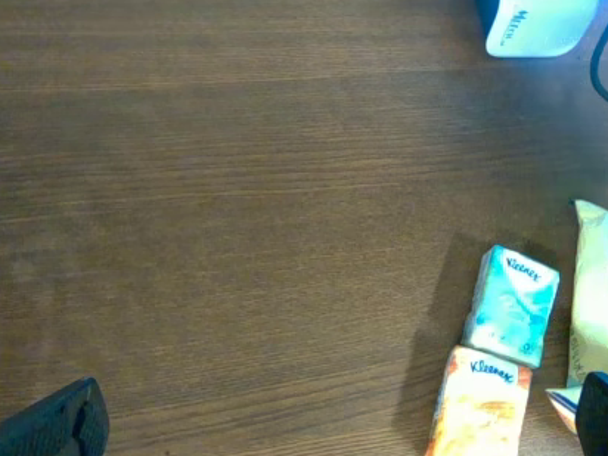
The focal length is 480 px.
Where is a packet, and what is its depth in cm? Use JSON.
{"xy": [486, 384], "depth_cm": 31.2}
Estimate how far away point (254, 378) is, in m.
0.325
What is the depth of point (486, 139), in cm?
41.1
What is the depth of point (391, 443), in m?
0.320
